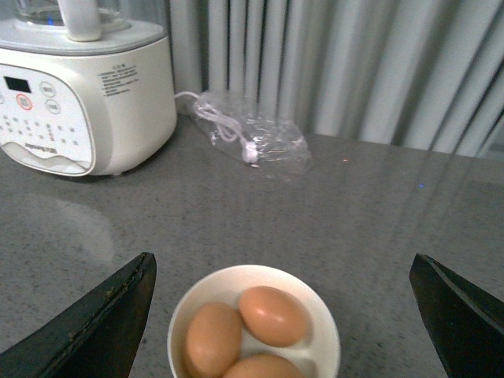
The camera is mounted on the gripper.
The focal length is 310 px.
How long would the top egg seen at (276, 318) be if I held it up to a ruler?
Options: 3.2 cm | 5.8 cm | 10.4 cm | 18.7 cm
5.8 cm
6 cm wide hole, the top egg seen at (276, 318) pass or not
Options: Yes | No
Yes
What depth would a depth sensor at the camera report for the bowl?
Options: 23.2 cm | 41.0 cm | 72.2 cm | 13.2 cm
23.2 cm
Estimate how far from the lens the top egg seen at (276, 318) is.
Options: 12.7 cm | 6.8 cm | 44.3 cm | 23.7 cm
23.7 cm
